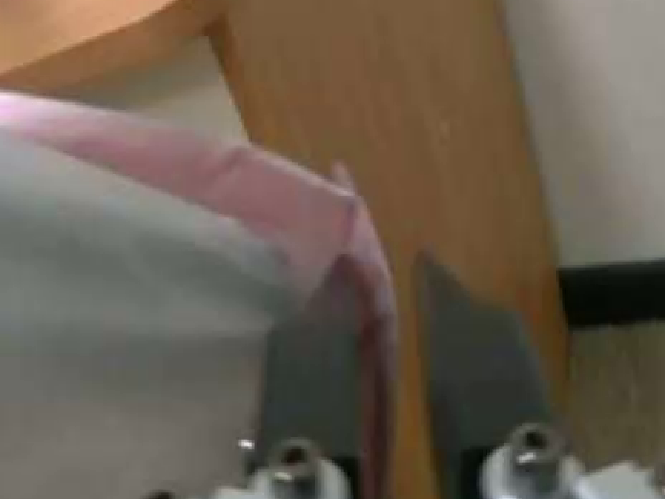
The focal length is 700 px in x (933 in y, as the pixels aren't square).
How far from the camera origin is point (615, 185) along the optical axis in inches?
24.17

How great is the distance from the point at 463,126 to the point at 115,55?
0.273 m

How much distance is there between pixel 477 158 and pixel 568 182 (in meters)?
0.168

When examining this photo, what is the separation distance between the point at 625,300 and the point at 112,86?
20.71 inches

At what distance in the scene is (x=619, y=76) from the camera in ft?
1.848

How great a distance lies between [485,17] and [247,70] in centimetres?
30.8

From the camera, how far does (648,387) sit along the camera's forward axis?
0.617 m

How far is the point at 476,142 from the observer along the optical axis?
0.499m

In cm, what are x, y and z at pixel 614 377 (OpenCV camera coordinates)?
(25.9, 8.8, 64.0)

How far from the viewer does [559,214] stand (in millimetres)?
649

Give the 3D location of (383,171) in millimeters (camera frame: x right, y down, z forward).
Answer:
(27, -32, 372)

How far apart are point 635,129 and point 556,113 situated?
0.064m

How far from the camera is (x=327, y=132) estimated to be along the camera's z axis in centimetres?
32.4

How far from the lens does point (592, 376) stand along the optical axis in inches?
25.62

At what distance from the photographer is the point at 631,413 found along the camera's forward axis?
0.611 metres

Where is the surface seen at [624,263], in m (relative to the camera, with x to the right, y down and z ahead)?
(0.272, 0.009, 0.649)

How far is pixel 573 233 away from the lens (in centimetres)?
65.5
